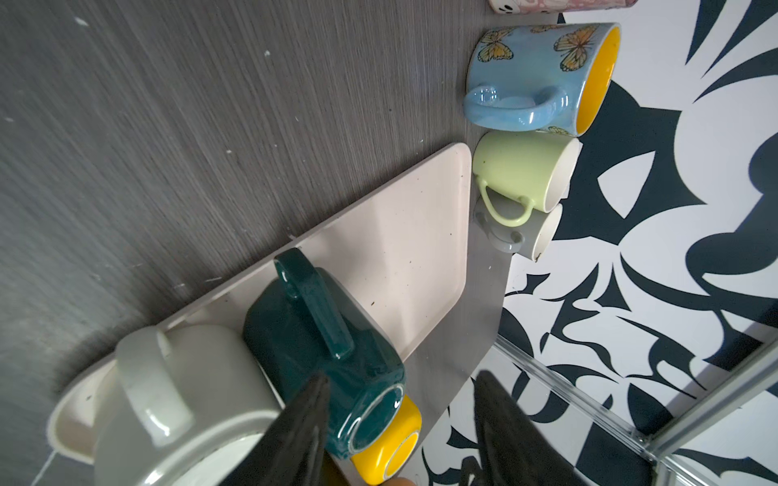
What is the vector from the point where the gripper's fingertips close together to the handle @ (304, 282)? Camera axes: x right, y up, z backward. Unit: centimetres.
(-5.9, 2.1, -7.7)
